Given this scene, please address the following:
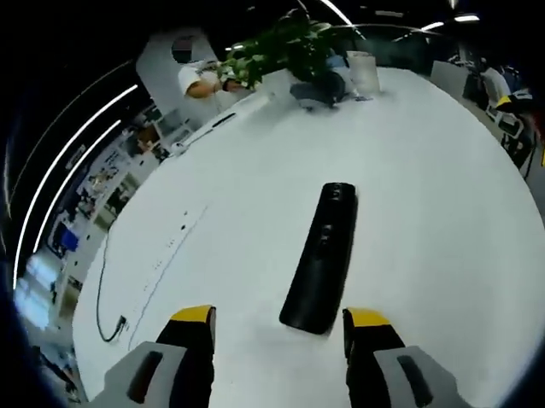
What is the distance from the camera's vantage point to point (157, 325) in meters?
0.158

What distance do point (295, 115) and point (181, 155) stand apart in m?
0.439

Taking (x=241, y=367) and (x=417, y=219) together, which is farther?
(x=417, y=219)

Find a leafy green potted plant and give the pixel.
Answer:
(294,50)

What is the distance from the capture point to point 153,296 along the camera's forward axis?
195 millimetres

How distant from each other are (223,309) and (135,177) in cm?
235.3

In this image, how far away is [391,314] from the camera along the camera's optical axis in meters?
0.096

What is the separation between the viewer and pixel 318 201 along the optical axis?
0.669ft

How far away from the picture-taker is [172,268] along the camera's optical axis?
21.7cm

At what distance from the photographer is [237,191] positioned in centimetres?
27.8

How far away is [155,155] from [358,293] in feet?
8.421

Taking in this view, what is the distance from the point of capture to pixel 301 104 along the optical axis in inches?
16.61

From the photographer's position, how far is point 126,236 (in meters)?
0.366

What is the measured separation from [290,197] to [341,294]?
131 millimetres

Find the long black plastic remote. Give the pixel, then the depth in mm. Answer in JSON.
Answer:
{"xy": [321, 256], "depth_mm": 142}

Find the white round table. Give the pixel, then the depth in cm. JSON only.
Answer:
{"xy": [426, 170], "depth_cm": 16.9}

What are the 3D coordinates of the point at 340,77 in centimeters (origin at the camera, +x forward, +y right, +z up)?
(39.4, 18.4, 36.6)

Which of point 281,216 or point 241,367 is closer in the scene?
point 241,367

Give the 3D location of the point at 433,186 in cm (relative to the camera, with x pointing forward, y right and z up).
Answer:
(15.1, 19.0, 2.6)

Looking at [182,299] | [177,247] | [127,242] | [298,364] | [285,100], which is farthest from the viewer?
[285,100]
